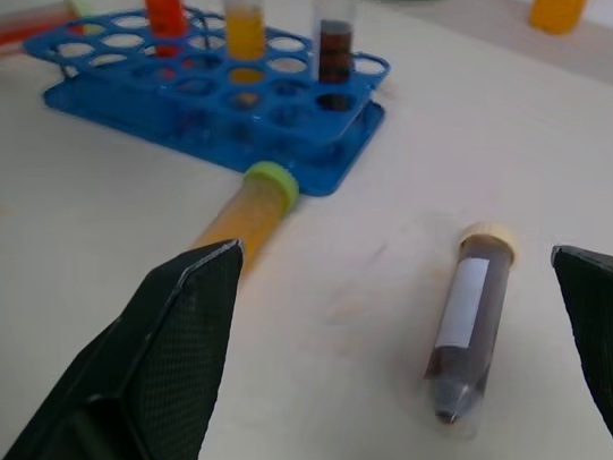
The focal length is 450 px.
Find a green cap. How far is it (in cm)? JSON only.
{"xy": [265, 169], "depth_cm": 28.5}
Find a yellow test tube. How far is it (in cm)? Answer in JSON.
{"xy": [255, 211], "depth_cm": 27.0}
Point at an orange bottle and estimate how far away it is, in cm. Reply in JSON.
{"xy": [558, 8], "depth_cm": 57.2}
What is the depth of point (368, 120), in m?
0.37
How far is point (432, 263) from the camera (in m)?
0.28
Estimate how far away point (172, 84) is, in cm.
31.7
